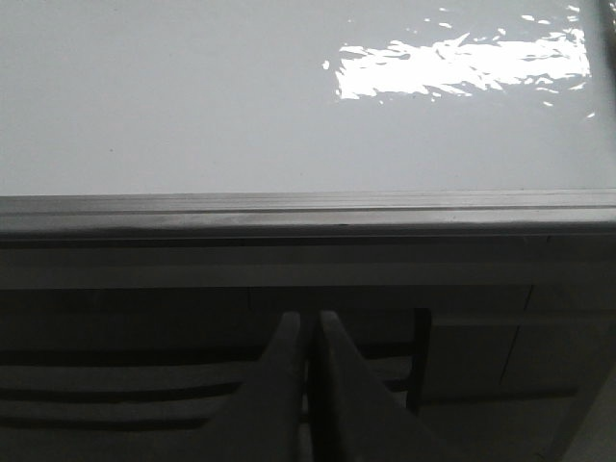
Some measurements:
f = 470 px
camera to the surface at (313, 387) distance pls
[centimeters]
roughly 10.1 cm

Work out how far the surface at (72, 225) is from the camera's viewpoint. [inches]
roughly 9.3 in

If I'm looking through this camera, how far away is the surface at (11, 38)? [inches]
roughly 10.2 in

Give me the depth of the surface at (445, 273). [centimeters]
roughly 26.1 cm

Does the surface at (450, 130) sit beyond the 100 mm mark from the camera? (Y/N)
Y

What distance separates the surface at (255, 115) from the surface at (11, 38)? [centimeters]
roughly 14.1 cm

